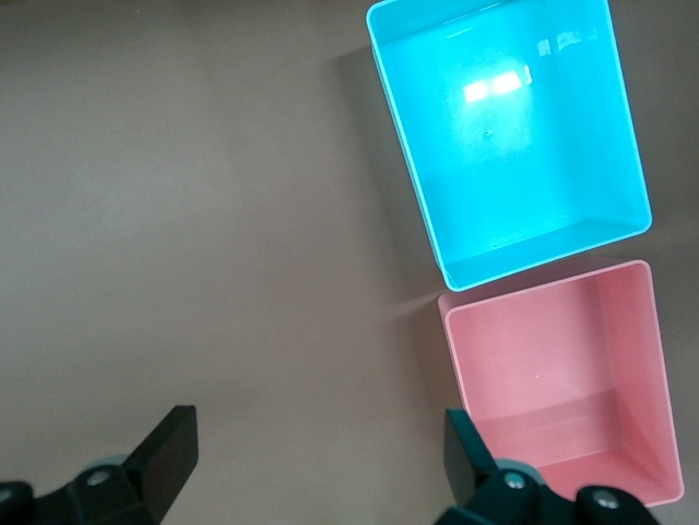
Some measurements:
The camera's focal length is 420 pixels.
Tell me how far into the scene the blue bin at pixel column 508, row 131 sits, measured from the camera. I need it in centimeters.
From the viewpoint of this photo, the blue bin at pixel column 508, row 131 is 55 centimeters away.
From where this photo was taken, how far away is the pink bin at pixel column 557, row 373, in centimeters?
Relative to the camera, the pink bin at pixel column 557, row 373 sits at a depth of 60 centimeters.
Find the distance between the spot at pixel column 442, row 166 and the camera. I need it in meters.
Looking through the camera, the spot at pixel column 442, row 166 is about 0.55 meters away.
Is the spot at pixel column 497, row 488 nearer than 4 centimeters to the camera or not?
No.
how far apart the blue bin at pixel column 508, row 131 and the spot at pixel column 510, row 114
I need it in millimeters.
From the blue bin at pixel column 508, row 131 to the spot at pixel column 510, row 114 it is 22 millimeters.
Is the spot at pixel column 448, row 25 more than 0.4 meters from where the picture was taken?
Yes.
